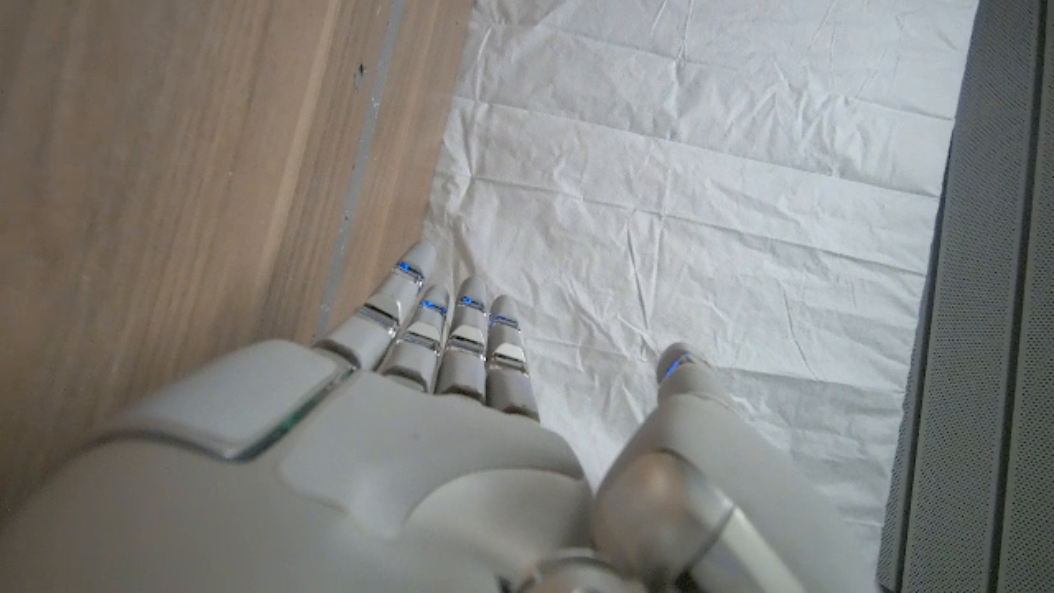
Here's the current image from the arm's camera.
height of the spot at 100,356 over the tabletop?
About 0.0 inches
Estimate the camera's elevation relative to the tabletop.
About 4.3 inches
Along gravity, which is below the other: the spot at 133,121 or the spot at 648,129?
The spot at 133,121
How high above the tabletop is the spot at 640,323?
About 13.6 inches
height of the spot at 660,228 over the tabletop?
About 13.8 inches
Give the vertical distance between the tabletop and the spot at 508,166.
About 4.0 inches
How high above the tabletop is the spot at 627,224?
About 11.7 inches
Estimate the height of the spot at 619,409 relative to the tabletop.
About 13.4 inches
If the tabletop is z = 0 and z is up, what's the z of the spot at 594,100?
About 8.2 inches
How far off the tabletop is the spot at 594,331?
About 10.9 inches
